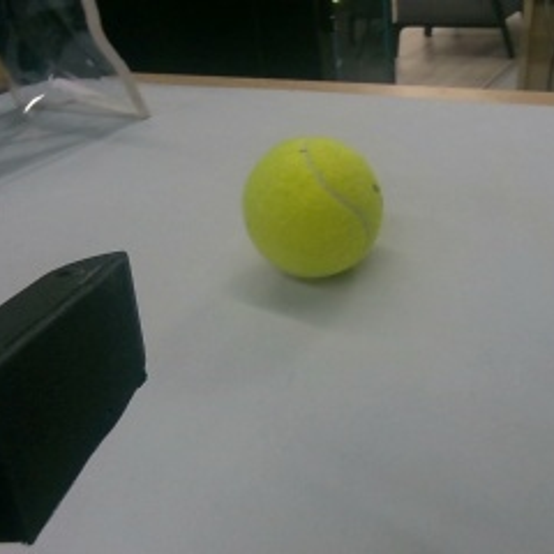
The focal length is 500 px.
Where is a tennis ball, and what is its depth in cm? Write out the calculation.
Position in the image: (315, 201)
Edge pixels: (243, 206), (382, 206)
Apparent size = 382 - 243 = 139 px
Physical size: about 6.1 cm
Distance from the camera = focal length * physical size / apparent size = 500 * 6.1 / 139 = 21.9 cm
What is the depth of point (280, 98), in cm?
50.3
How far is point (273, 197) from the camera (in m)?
0.210
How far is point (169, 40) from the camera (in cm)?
119.2
